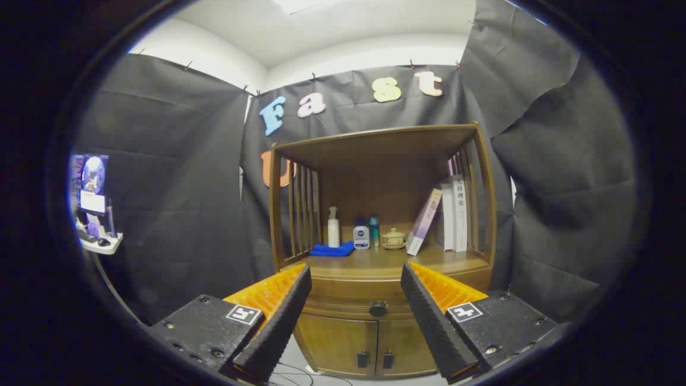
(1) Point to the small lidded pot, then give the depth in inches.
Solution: <394, 239>, 25in
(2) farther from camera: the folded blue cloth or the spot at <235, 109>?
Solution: the spot at <235, 109>
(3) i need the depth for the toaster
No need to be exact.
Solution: not found
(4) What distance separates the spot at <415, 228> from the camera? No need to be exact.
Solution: roughly 24in
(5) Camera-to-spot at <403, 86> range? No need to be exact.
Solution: roughly 46in
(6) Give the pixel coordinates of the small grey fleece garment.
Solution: no small grey fleece garment visible
